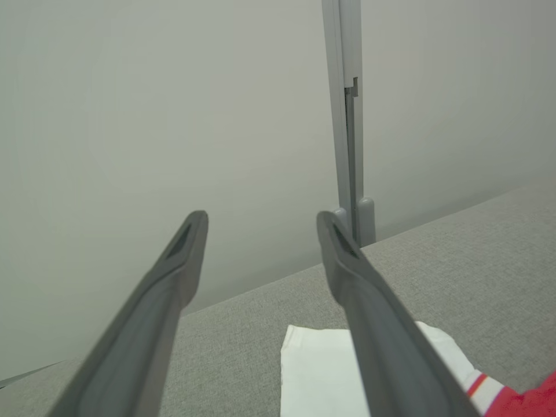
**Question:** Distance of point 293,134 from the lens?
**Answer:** 20.4 inches

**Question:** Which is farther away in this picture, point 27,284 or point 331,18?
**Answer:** Point 27,284

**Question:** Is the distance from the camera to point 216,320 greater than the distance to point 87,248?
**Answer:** Nope

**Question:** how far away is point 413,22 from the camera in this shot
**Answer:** 18.8 inches

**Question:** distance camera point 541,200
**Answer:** 14.5 inches

